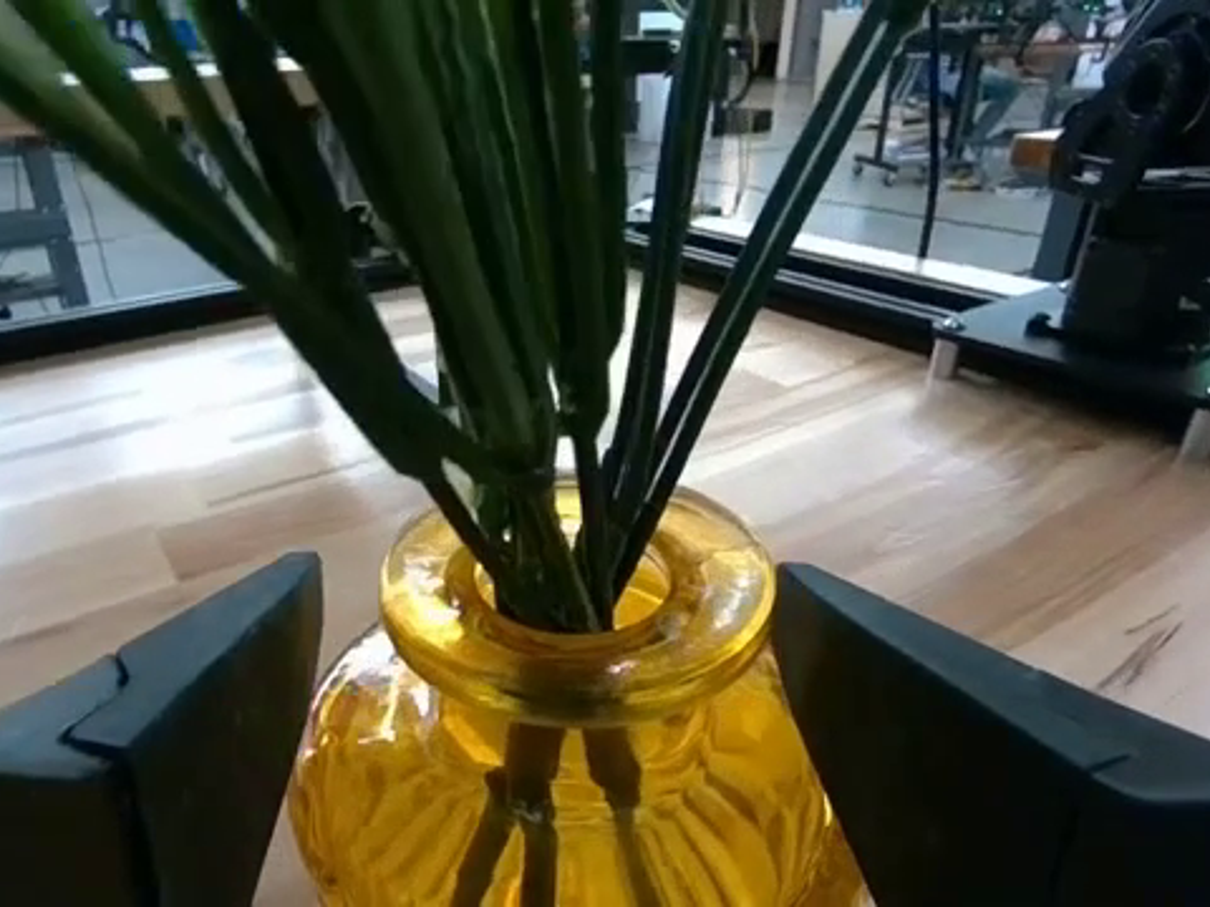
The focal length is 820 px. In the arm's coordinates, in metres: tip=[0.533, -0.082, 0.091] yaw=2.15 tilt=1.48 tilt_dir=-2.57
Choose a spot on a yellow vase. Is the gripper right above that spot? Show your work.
Yellow vase: at (649, 807)
Going straight down, the gripper lands: below the picture
Error right in the picture ≈ 0.010 m
Error up in the picture ≈ -0.021 m, ignoring height (the point only appears above the landing spot because of the viewpoint)
Picture right, in the arm's axes = (cos(yaw), sin(yaw)) = (cos(2.15), sin(2.15)) = (-0.547, 0.837)
Picture up, in the arm's axes = (-sin(yaw), cos(yaw)) = (-0.837, -0.547)
Move = error right * picture right + error up * picture up = 0.010 * (-0.547, 0.837) + (-0.021) * (-0.837, -0.547) = (0.012, 0.020) m
New position = tip + move = (0.533, -0.082) + (0.012, 0.020) = (0.545, -0.062) m
Distance to move = sqrt(0.012^2 + 0.020^2) = 0.023 m
Lined up (within 0.02 m)? 0.023 >= 0.02, so no
